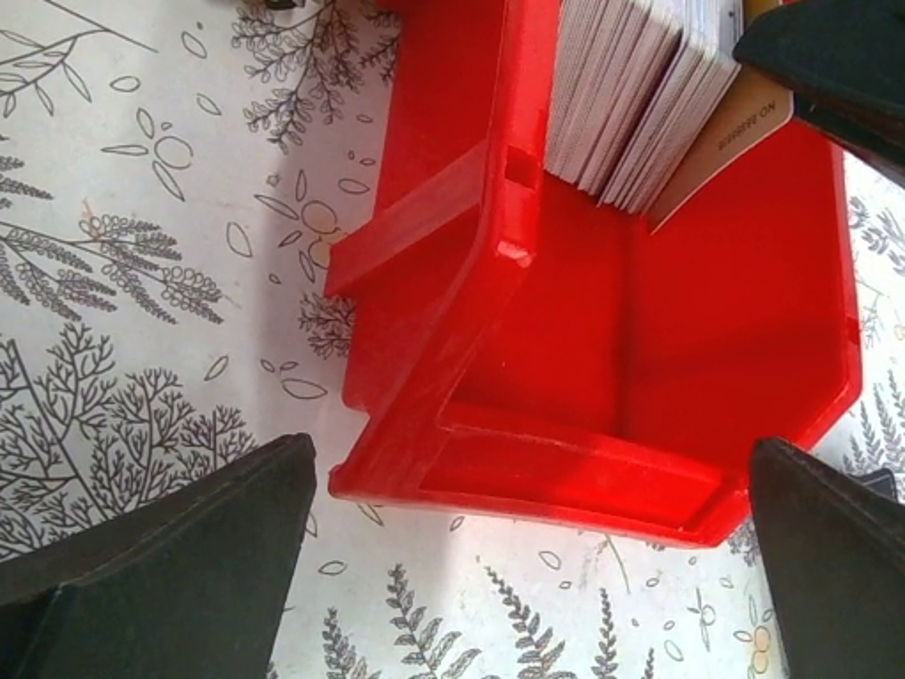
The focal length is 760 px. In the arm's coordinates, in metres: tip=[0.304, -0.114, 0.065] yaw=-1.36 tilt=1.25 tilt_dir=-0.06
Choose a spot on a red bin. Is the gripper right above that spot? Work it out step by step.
Red bin: at (588, 351)
Going straight down, the gripper lands at: (479, 461)
Error right in the picture ≈ 0.068 m
Error up in the picture ≈ 0.047 m
Picture right, in the arm's axes = (cos(yaw), sin(yaw)) = (cos(-1.36), sin(-1.36)) = (0.209, -0.978)
Picture up, in the arm's axes = (-sin(yaw), cos(yaw)) = (0.978, 0.209)
Move = error right × picture right + error up × picture up = 0.068 × (0.209, -0.978) + 0.047 × (0.978, 0.209) = (0.060, -0.057) m
Goal = tip + move = (0.304, -0.114) + (0.060, -0.057) = (0.364, -0.171) m
Distance to move = √(0.060² + (-0.057)²) = 0.083 m
Lined up (within 0.02 m)? 0.083 ≥ 0.02, so no
